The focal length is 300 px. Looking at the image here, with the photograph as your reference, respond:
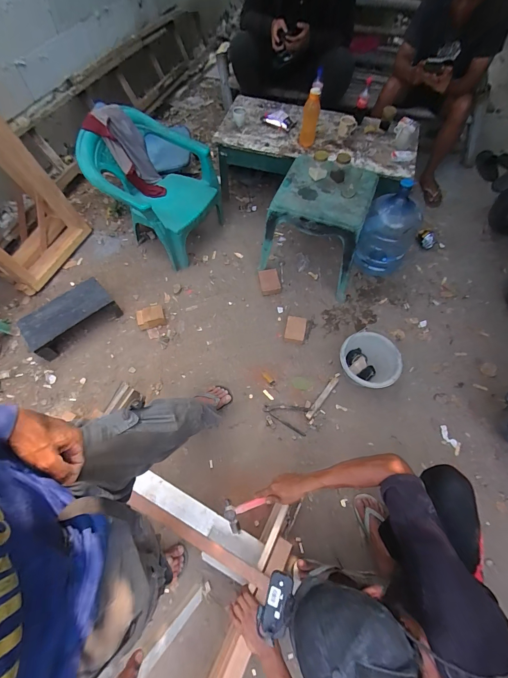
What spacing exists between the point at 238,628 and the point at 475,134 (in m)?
2.40

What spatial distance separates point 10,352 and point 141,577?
49.62 inches

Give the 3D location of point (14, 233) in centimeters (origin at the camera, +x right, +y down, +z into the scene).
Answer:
(-123.5, -54.0, 153.6)

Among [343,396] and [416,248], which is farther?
[416,248]

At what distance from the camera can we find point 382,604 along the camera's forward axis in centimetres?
53.4

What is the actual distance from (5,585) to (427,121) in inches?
87.64

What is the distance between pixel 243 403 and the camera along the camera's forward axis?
135.2 centimetres

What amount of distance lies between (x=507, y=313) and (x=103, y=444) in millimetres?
1727

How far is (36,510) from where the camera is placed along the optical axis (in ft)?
1.08

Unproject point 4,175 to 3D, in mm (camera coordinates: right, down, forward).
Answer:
(-1199, -783, 1428)

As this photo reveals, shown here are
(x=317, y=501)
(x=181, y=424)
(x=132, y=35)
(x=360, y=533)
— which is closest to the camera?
(x=181, y=424)

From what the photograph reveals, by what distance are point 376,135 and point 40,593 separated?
72.58 inches

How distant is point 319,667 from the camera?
46.2 cm

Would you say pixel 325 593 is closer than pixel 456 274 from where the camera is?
Yes

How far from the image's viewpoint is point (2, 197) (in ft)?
5.07

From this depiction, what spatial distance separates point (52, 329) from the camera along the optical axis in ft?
4.32

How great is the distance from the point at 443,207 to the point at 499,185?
59.7 cm

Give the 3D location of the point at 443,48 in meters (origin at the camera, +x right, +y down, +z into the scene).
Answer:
(0.809, -1.243, 1.303)

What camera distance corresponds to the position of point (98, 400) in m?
1.33

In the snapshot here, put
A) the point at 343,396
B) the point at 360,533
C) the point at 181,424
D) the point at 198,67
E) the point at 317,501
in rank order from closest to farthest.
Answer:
the point at 181,424
the point at 360,533
the point at 317,501
the point at 343,396
the point at 198,67

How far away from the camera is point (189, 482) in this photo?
1.21 m

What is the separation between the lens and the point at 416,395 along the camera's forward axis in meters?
1.31

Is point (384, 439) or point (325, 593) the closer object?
point (325, 593)
